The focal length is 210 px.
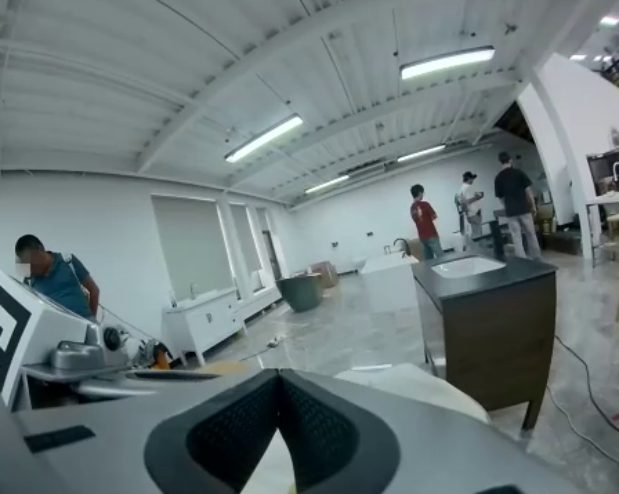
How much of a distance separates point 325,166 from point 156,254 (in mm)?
4132

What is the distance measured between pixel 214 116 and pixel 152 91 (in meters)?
0.856

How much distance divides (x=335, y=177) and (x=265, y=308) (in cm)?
356.1

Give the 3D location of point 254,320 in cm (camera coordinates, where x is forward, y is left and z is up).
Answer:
(378.4, 104.5, -143.7)

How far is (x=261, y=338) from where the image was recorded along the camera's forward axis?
107.75 inches

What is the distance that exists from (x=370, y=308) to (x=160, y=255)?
3123mm

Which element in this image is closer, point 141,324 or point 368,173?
point 141,324

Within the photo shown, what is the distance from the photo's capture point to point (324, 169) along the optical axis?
5010 millimetres

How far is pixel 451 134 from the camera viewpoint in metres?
4.180

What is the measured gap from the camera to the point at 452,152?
4560 millimetres

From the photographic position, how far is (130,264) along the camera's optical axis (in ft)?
6.704

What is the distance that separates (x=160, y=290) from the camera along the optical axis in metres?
2.336

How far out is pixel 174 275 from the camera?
8.752 ft

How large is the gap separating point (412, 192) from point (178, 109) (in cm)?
355.1

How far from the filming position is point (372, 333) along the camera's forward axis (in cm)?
214.1

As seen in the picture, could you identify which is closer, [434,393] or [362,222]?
[434,393]

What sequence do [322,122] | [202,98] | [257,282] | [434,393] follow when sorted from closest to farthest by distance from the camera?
[434,393], [202,98], [322,122], [257,282]

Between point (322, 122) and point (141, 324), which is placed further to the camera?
point (322, 122)

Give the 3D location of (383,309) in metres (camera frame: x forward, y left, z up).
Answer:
(2.665, -0.999, -0.821)

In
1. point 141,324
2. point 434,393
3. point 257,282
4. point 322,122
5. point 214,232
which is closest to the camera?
point 434,393

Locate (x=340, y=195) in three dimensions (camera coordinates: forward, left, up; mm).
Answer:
(5279, -795, 1314)

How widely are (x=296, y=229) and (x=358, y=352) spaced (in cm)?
409.3

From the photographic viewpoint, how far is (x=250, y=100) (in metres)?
2.184
